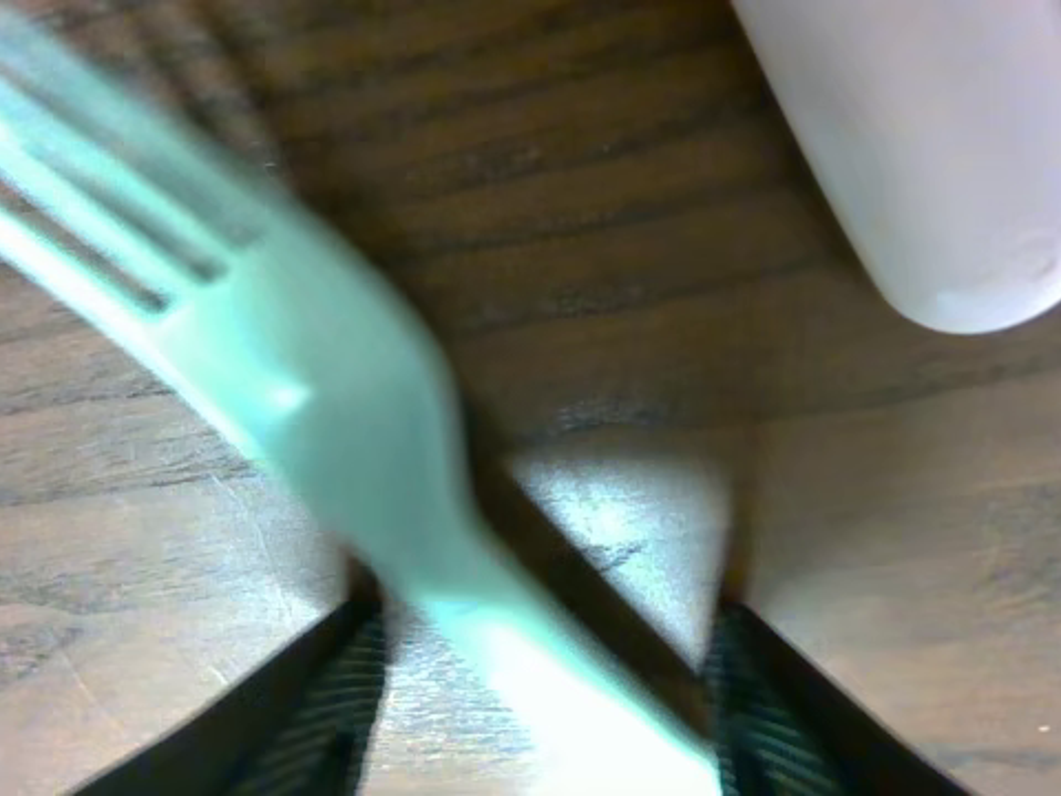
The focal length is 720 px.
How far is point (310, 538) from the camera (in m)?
0.089
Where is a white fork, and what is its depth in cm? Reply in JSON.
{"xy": [246, 301], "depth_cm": 6.8}
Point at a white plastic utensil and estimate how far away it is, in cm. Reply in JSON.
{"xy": [938, 91], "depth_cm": 5.9}
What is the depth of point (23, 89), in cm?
6.5
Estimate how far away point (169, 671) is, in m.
0.100
